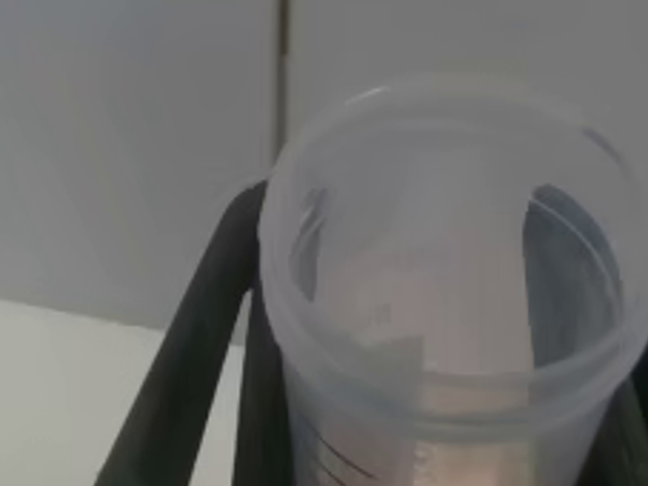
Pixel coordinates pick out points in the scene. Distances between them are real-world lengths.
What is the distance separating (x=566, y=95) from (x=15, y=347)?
27.8 centimetres

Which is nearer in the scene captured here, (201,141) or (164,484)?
(164,484)

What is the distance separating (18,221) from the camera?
0.414 metres

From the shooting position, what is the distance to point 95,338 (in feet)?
1.463

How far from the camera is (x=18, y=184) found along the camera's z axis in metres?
0.398

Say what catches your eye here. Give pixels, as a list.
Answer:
- tube (452,375)

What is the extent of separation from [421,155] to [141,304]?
0.343 m

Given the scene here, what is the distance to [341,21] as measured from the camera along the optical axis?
0.313 m

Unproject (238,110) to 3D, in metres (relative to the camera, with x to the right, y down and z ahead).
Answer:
(-0.032, -0.049, 0.349)

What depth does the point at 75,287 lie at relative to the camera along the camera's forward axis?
0.438 m

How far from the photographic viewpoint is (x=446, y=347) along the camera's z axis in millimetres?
123

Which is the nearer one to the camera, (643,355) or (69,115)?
(643,355)

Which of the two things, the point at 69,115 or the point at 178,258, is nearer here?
the point at 69,115

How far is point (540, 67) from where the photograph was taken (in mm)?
310

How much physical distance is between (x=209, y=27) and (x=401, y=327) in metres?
0.227

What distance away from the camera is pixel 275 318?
93 mm

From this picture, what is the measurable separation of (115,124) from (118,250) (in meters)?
0.071

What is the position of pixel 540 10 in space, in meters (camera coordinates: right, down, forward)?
(0.069, -0.074, 0.295)
